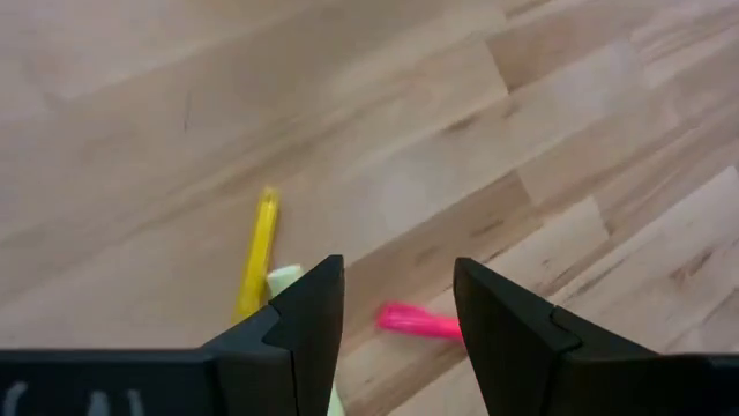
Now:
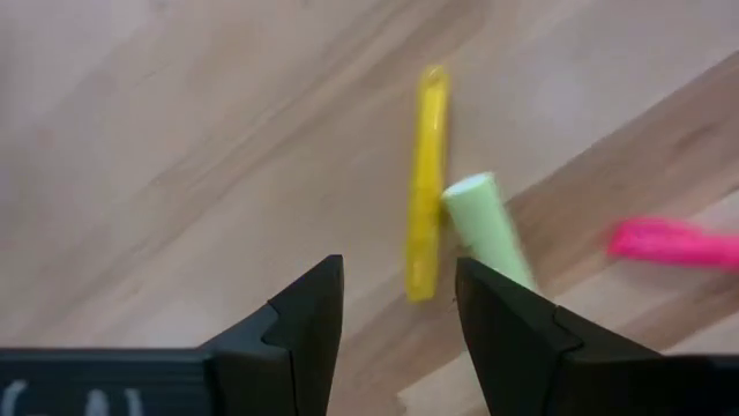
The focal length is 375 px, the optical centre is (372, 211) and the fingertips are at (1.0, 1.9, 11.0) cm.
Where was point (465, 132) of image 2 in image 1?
[288, 234]
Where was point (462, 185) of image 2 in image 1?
[282, 271]
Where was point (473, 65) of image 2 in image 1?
[298, 191]
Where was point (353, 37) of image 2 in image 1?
[217, 158]
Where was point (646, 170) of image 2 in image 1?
[402, 271]
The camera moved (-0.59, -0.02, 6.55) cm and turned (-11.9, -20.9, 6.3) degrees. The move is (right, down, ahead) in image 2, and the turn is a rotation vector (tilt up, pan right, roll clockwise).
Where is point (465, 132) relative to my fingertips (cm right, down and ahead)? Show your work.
Match in image 1: (288, 234)
Lens distortion: small
Without the rotation = (288, 234) rotated by (11.9, 20.9, -6.3) degrees = (425, 157)
Disparity in x = 425 − 465 = -40 px
Pixels from centre = 425 − 372 = 53 px
Depth = (focal length × move right − pixels from centre × move ahead) / disparity = (375 × (-0.59) − 53 × 6.55) / (-40) = (-221.25 − 347.15) / (-40) = -568.4 / (-40) = 14.2 cm
Right of the camera = (x − centre x) × depth / focal length = (465 − 372) × 14.2 / 375 = 3.5 cm
Down from the camera = (y − centre y) × depth / focal length = (132 − 211) × 14.2 / 375 = -3.0 cm
From the fingertips = (right, down, depth) − fingertips = (3.5, -3.0, 14.2) − (1.0, 1.9, 11.0) = (2.5, -4.9, 3.2) cm
Between the fingers? no
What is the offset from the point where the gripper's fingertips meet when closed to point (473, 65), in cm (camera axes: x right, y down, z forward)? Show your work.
Match in image 1: (298, 191)
Lens distortion: small
Without the rotation = (298, 191) rotated by (11.9, 20.9, -6.3) degrees = (430, 111)
Disparity in y = 111 − 65 = 46 px
Pixels from centre = 111 − 211 = -100 px
Depth = (focal length × move down − pixels from centre × move ahead) / disparity = (375 × (-0.02) − (-100) × 6.55) / 46 = (-7.5 − (-655)) / 46 = 647.5 / 46 = 14.1 cm
Right of the camera = (x − centre x) × depth / focal length = (473 − 372) × 14.1 / 375 = 3.8 cm
Down from the camera = (y − centre y) × depth / focal length = (65 − 211) × 14.1 / 375 = -5.5 cm
From the fingertips = (right, down, depth) − fingertips = (3.8, -5.5, 14.1) − (1.0, 1.9, 11.0) = (2.8, -7.4, 3.1) cm
Between the fingers? no
